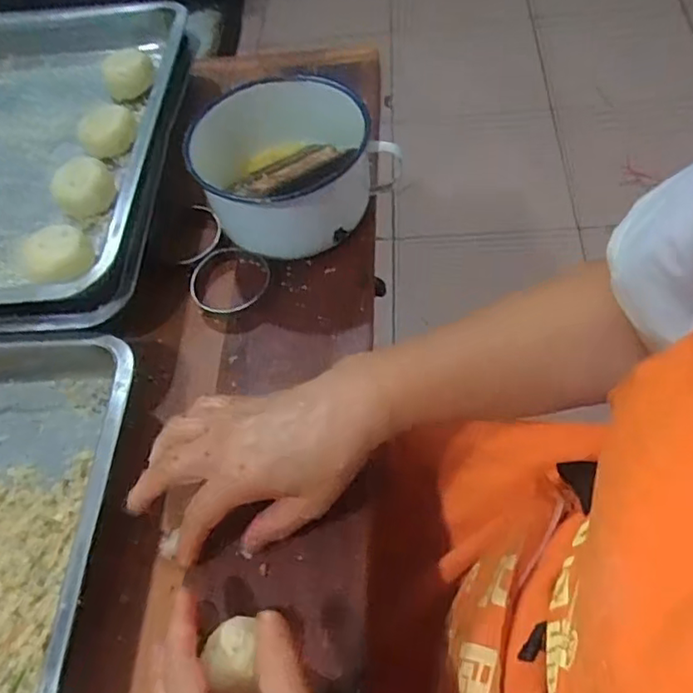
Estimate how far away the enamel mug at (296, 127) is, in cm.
54.3
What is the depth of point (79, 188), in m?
0.522
